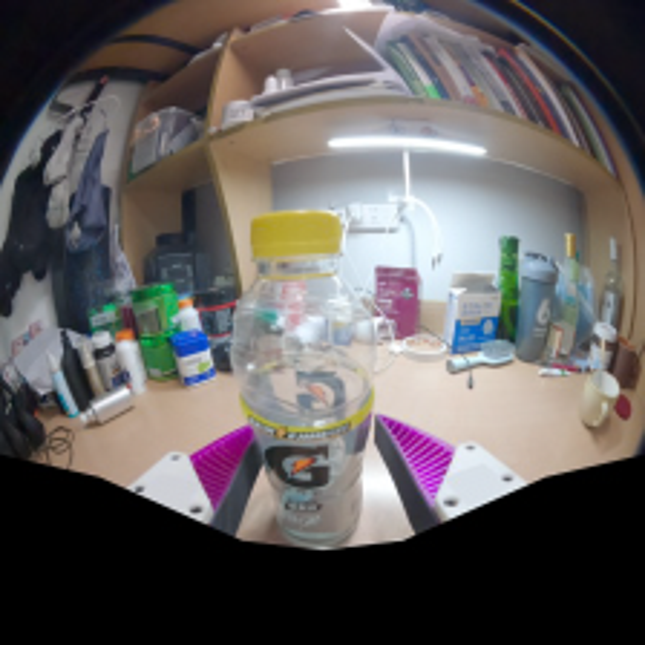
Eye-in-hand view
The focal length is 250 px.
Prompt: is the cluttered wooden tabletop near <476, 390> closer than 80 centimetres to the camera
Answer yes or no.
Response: yes

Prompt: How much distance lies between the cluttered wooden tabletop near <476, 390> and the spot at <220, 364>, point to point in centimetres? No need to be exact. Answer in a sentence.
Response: The cluttered wooden tabletop near <476, 390> and the spot at <220, 364> sit about 45 centimetres from each other.

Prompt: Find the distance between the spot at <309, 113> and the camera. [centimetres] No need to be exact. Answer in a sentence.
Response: Looking through the camera, the spot at <309, 113> is about 31 centimetres away.

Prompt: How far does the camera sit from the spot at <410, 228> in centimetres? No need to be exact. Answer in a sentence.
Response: The distance between the lens and the spot at <410, 228> is 65 centimetres.

